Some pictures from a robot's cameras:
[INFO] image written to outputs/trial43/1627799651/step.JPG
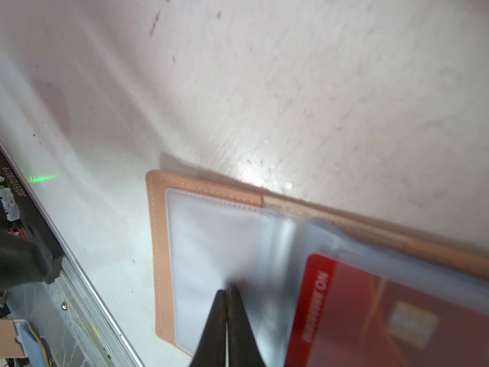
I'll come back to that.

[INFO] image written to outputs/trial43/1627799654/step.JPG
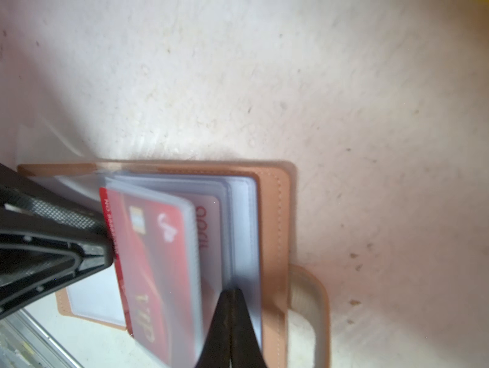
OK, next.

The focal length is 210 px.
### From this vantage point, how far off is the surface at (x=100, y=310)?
About 130 mm

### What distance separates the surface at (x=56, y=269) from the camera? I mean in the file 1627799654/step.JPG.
About 92 mm

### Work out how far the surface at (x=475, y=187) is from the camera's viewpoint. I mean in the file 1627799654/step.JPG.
About 65 mm

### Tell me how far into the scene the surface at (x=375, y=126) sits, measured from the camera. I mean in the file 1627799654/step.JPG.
About 67 mm

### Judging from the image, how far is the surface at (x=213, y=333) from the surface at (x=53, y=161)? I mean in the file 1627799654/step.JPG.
About 129 mm

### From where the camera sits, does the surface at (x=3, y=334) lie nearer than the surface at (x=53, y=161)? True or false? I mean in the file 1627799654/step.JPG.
False

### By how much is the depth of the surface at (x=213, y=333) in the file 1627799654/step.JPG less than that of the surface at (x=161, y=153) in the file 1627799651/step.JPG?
32 mm

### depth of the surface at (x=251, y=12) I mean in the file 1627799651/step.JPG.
About 64 mm

